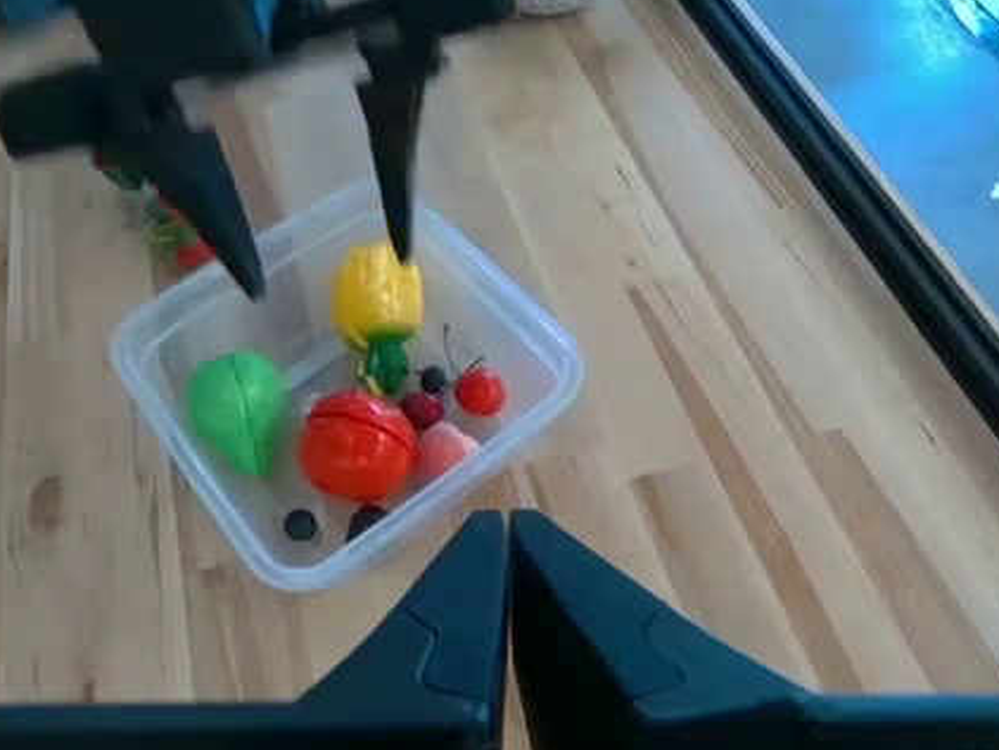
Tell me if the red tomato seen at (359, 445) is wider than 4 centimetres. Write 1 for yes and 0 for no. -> 1
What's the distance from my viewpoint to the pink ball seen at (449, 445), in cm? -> Depth: 37.6 centimetres.
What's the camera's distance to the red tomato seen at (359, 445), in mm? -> Roughly 350 millimetres from the viewpoint.
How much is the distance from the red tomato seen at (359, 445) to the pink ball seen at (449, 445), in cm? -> It's about 4.8 centimetres.
